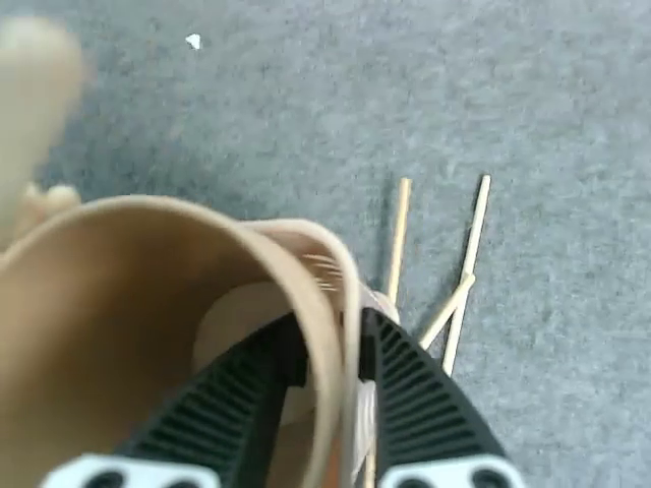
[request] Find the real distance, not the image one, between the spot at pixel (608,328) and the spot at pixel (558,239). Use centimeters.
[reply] About 5.1 centimeters
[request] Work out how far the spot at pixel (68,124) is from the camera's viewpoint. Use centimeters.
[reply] About 24.8 centimeters
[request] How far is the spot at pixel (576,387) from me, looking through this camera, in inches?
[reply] About 9.1 inches
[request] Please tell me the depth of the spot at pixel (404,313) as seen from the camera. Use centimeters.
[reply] About 23.5 centimeters
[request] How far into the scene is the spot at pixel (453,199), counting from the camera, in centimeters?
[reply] About 23.4 centimeters
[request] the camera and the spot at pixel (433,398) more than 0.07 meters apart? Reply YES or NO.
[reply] YES
